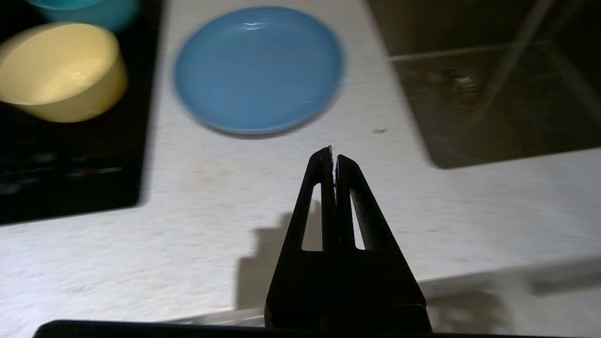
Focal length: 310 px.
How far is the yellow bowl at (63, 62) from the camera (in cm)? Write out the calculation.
Actual span ~ 11.4 cm
Endpoints: (63, 23), (63, 122)
Span in pixels = 122 - 23 = 99 px
Depth = focal length * actual span / span in pixels = 310 * 11.4 / 99 = 35.7 cm
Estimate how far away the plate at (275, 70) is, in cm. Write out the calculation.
Actual span ~ 20.3 cm
Endpoints: (174, 70), (343, 70)
Span in pixels = 343 - 174 = 169 px
Depth = focal length * actual span / span in pixels = 310 * 20.3 / 169 = 37.2 cm
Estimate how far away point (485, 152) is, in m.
0.321
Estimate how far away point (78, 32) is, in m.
0.348
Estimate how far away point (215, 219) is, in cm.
28.7
